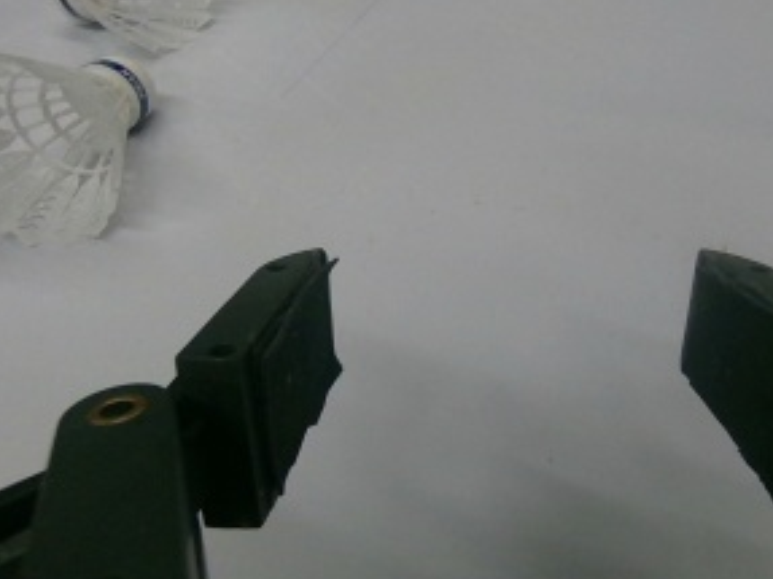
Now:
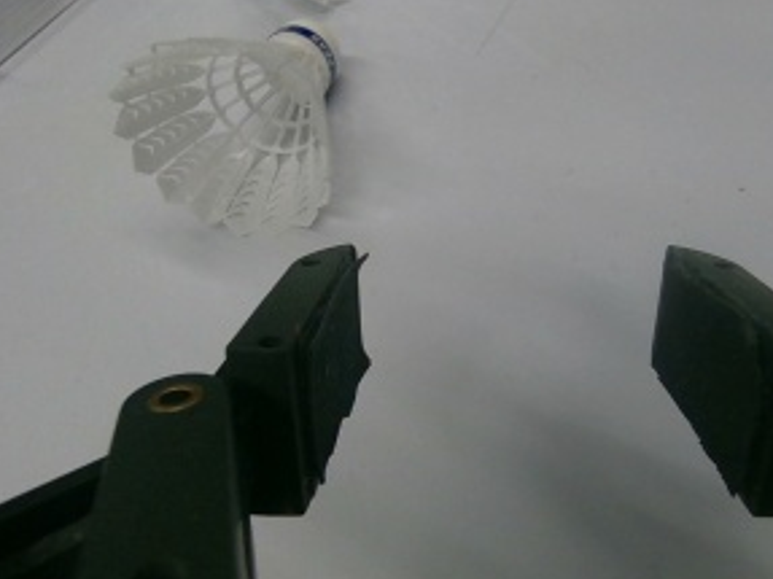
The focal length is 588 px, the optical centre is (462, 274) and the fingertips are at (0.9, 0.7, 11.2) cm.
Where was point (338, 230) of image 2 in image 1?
[127, 239]
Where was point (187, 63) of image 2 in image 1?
out of view
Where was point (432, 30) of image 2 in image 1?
[247, 77]
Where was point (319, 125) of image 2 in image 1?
[117, 146]
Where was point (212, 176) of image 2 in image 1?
[6, 189]
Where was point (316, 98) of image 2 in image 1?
[118, 123]
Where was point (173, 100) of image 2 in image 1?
out of view
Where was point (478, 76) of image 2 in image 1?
[280, 115]
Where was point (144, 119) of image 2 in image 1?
out of view
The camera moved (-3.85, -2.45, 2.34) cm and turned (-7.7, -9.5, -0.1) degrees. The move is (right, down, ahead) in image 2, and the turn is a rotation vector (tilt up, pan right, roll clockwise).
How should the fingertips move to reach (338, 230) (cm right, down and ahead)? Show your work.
In image 1: (127, 239)
Lens distortion: small
Without the rotation = (127, 239) rotated by (7.7, 9.5, 0.1) degrees = (242, 164)
Disparity in x = 242 − 338 = -96 px
Pixels from centre = 242 − 462 = -220 px
Depth = (focal length × move right − pixels from centre × move ahead) / disparity = (588 × (-3.85) − (-220) × 2.34) / (-96) = (-2263.8 − (-514.8)) / (-96) = -1749 / (-96) = 18.2 cm
Right of the camera = (x − centre x) × depth / focal length = (338 − 462) × 18.2 / 588 = -3.8 cm
Down from the camera = (y − centre y) × depth / focal length = (230 − 274) × 18.2 / 588 = -1.4 cm
Offset = (right, down, depth) − fingertips = (-3.8, -1.4, 18.2) − (0.9, 0.7, 11.2) = (-4.7, -2.1, 7.0) cm
Would closing now pinch that exact spot? no
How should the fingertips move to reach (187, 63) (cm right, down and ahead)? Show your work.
In image 1: out of view, so can't triangulate
Depth by eye ≈ 16.9 cm
Right of the camera = (x − centre x) × depth / focal length = (187 − 462) × 16.9 / 588 = -7.9 cm
Down from the camera = (y − centre y) × depth / focal length = (63 − 274) × 16.9 / 588 = -6.1 cm
Offset = (right, down, depth) − fingertips = (-7.9, -6.1, 16.9) − (0.9, 0.7, 11.2) = (-8.8, -6.8, 5.7) cm
Would closing now pinch that exact spot? no
